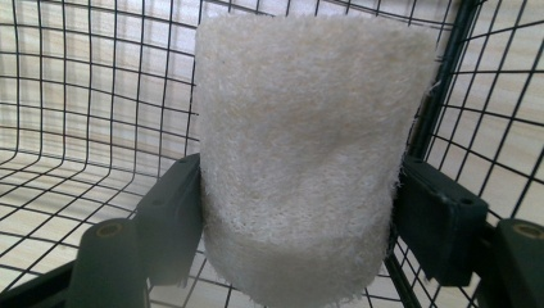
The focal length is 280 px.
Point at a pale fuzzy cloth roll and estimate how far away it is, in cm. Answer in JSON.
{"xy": [312, 82], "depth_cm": 5.7}
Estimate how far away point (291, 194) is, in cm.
6.7
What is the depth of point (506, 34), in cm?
11.4
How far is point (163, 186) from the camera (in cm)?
7.6
